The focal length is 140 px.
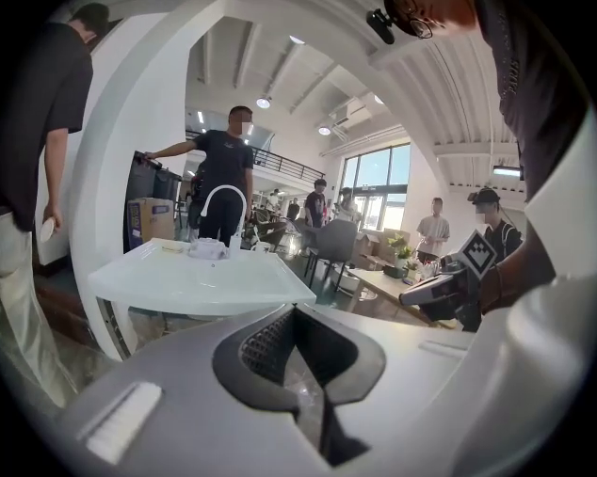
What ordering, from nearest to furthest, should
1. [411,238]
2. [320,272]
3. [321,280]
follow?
[321,280] → [320,272] → [411,238]

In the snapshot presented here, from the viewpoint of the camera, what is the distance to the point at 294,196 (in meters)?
6.728

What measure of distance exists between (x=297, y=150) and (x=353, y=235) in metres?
6.380

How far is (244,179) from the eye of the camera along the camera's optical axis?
1.154 metres

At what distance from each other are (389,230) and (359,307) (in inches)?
108.92

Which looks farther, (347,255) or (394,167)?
(394,167)

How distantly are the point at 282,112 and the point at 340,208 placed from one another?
19.544ft

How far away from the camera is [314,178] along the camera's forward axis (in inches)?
275.38

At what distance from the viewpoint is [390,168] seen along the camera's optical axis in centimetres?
458.0

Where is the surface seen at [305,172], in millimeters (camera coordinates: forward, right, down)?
(6696, 359, -3298)

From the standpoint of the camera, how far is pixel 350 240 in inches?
54.93

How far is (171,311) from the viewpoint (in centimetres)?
26.0

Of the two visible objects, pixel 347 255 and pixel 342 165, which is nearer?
pixel 347 255

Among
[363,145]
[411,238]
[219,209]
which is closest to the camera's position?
[219,209]

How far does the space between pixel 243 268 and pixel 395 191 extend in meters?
5.637

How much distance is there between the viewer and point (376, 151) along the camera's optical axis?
5108mm

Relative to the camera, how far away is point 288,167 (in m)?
6.271

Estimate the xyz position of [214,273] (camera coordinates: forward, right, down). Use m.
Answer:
(0.471, -0.310, 0.130)

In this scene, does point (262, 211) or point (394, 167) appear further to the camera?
point (394, 167)

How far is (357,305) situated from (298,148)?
6935 millimetres

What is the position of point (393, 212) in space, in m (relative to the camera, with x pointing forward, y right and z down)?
(4.475, 3.361, -0.931)

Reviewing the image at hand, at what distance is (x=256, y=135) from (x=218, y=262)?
6.762 metres

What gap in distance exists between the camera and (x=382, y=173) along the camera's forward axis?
488.4cm
